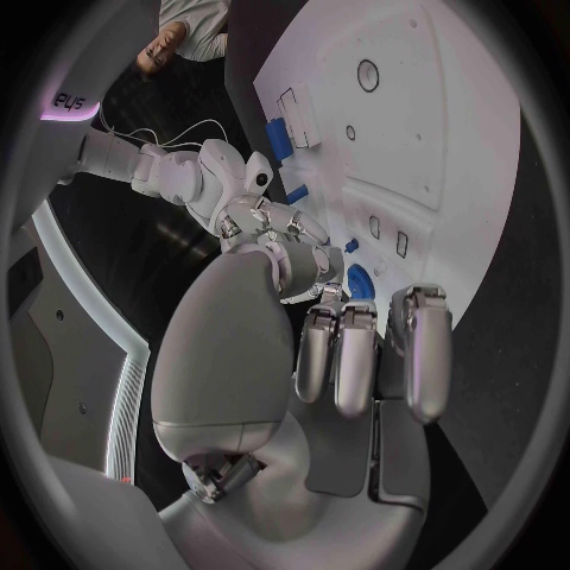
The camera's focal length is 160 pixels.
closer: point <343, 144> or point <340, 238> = Point <343, 144>
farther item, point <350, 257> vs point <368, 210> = Point <350, 257>
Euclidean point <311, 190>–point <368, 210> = 119 millimeters
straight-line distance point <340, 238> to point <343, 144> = 139 millimeters
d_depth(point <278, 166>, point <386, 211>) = 235 millimeters
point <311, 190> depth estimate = 249 millimeters
